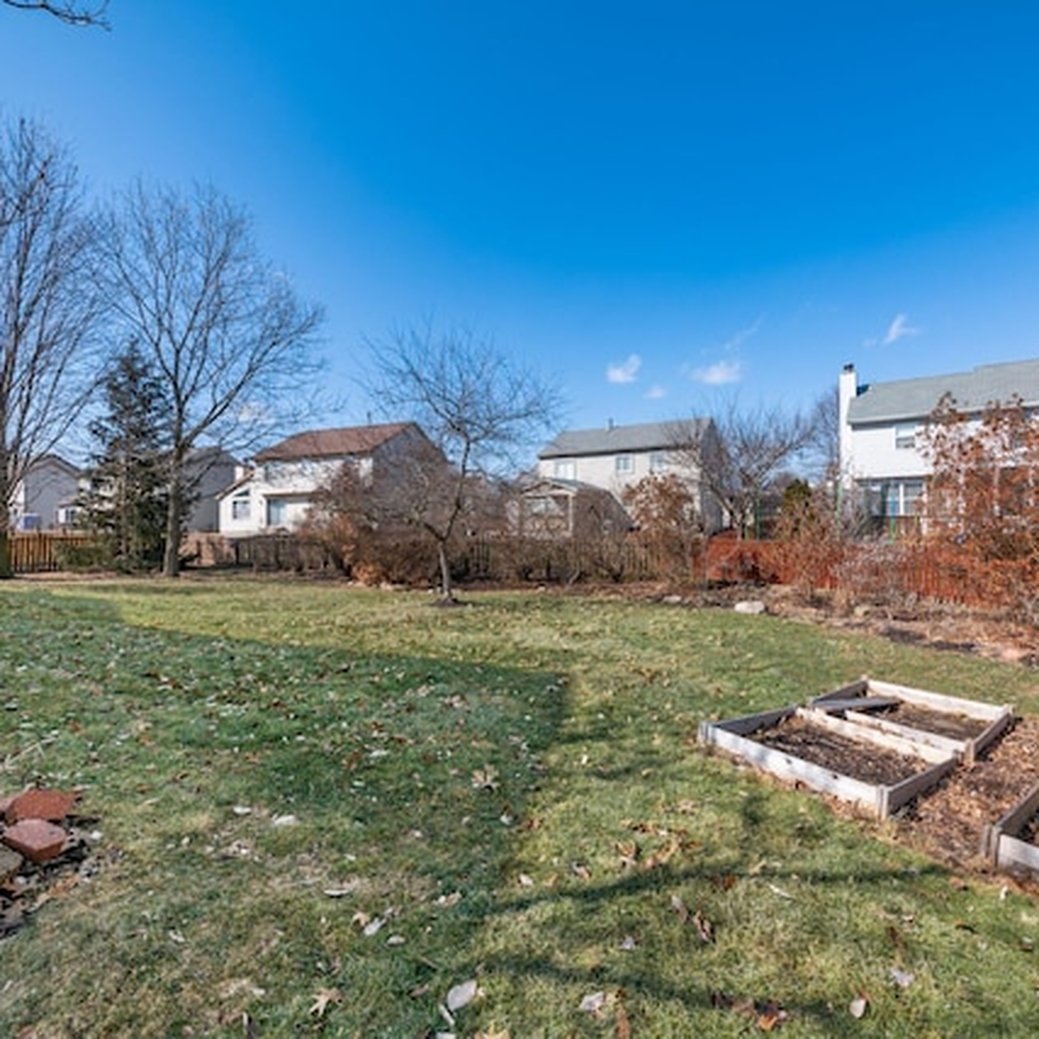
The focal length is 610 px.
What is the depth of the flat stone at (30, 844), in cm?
288.2
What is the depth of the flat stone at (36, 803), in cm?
318.2
